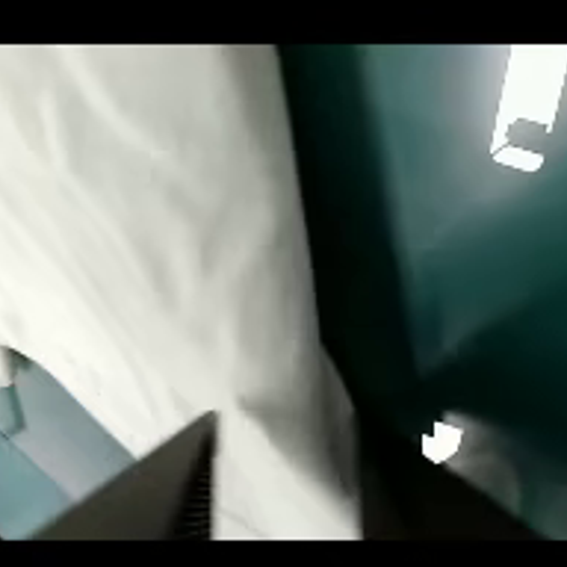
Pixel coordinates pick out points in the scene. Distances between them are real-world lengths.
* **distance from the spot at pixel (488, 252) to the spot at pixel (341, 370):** 51 mm
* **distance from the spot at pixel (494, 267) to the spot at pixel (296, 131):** 50 mm
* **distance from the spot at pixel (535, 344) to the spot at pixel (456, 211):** 31 mm
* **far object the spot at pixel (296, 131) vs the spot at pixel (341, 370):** The spot at pixel (341, 370)
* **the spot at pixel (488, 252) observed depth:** 137 mm
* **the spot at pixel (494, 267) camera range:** 137 mm
